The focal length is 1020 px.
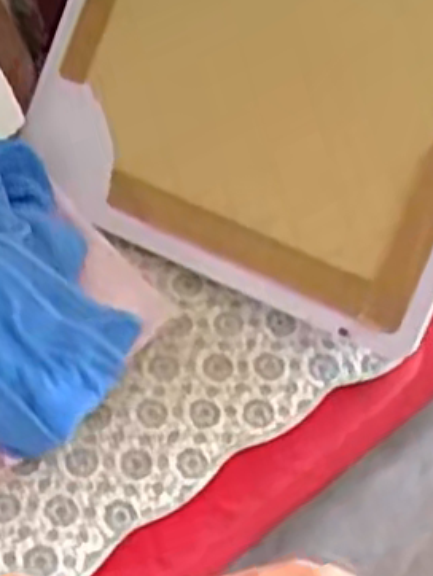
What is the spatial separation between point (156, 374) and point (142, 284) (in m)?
0.128

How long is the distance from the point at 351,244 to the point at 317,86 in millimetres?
247

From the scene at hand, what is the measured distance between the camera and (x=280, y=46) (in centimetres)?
128.2

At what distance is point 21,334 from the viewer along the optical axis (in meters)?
1.044

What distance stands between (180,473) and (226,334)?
0.171 meters

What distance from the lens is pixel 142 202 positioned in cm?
124.0

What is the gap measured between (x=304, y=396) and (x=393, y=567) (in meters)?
0.467

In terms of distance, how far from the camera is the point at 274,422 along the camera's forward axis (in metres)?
1.083

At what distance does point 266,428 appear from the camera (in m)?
1.080

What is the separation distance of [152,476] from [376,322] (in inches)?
11.40

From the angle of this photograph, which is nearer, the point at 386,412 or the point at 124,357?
the point at 124,357

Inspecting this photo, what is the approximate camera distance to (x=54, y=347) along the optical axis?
105.2 cm

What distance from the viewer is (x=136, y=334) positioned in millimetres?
1126

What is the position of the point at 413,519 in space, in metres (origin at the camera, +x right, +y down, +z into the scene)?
(0.285, 0.336, 1.454)

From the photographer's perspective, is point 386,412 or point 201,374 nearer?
point 201,374

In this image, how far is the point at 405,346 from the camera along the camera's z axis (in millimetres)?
1088

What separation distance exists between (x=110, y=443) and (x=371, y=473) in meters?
0.572

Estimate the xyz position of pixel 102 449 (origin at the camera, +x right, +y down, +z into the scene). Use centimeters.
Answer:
(-12.0, 17.1, 106.4)

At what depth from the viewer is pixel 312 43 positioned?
50.09 inches

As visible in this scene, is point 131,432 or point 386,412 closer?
point 131,432

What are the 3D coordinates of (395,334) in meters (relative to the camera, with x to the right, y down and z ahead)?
(0.192, 0.051, 1.088)
